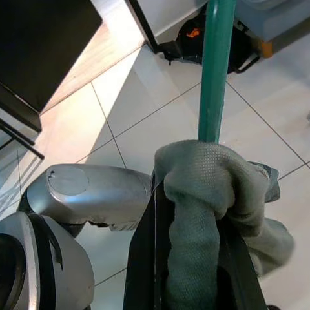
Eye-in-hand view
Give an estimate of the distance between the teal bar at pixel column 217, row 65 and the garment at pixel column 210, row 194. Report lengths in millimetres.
Around 37 millimetres
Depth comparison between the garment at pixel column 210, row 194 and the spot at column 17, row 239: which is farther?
The spot at column 17, row 239
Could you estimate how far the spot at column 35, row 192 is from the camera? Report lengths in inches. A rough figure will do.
Around 12 inches
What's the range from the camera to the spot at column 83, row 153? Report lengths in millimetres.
Around 1261 millimetres
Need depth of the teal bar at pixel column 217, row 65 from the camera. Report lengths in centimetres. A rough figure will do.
Around 7 centimetres
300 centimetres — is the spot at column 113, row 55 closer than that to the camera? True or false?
True
